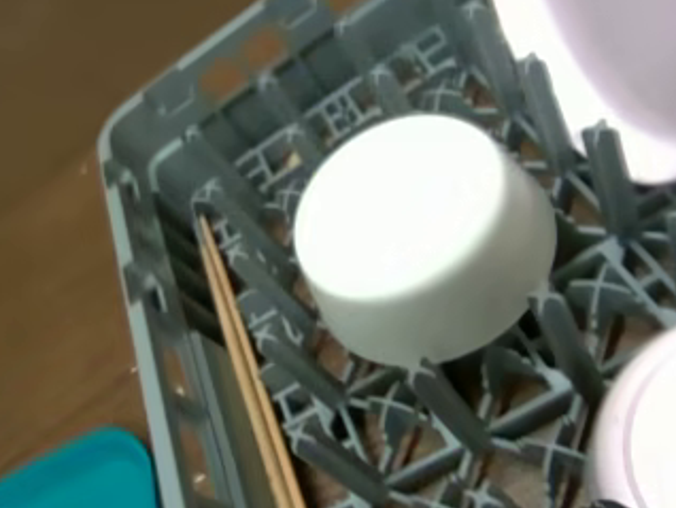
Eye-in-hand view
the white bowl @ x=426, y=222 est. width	0.103 m.
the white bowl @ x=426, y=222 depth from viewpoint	0.283 m.
